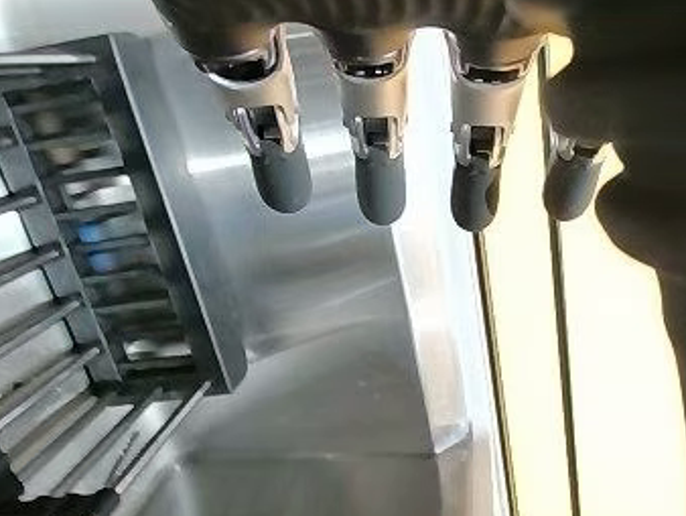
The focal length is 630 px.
1. Between the spot at pixel (384, 151) and the spot at pixel (7, 269), which is further from where the shot was taken?
the spot at pixel (7, 269)
2. Would you say the spot at pixel (559, 110) or the spot at pixel (374, 165) is farther from the camera?
the spot at pixel (374, 165)
3. Give the depth of the spot at pixel (473, 114) relative to the camera. I need it in millimeters.
approx. 158 mm
4. How far does the camera sit from the spot at pixel (315, 11) in millimeters?
approx. 91 mm
